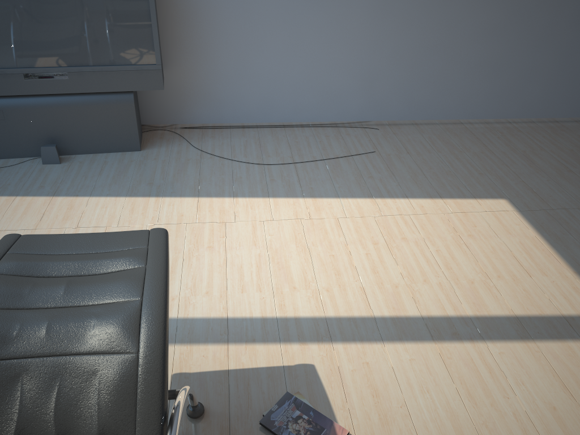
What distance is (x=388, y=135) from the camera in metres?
4.59

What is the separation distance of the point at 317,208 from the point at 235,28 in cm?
179

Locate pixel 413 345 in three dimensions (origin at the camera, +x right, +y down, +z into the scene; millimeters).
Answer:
(600, 619, 2434)

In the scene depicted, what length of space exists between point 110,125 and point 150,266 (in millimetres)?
2603

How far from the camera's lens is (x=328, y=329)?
2.50m

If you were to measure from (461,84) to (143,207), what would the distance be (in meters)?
3.12

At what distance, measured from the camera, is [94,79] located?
12.5 ft

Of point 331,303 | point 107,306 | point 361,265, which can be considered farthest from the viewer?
point 361,265

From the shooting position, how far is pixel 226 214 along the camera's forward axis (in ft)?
11.1

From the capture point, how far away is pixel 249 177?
3836 mm

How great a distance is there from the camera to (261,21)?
4.18 m

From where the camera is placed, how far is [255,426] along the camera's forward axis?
6.68ft

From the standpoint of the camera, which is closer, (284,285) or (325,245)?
(284,285)

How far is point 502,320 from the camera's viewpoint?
8.52 feet

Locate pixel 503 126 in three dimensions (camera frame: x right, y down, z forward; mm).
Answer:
(2072, -881, 4867)

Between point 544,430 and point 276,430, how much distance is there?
1.10 meters

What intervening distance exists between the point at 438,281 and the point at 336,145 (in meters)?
1.88

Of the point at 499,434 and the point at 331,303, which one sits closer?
the point at 499,434

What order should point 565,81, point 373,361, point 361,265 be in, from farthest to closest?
1. point 565,81
2. point 361,265
3. point 373,361

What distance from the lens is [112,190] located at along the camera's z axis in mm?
3598

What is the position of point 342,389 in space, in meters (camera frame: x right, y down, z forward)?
(0.23, 0.75, 2.20)

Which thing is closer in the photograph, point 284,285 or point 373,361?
point 373,361

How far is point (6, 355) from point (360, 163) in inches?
122
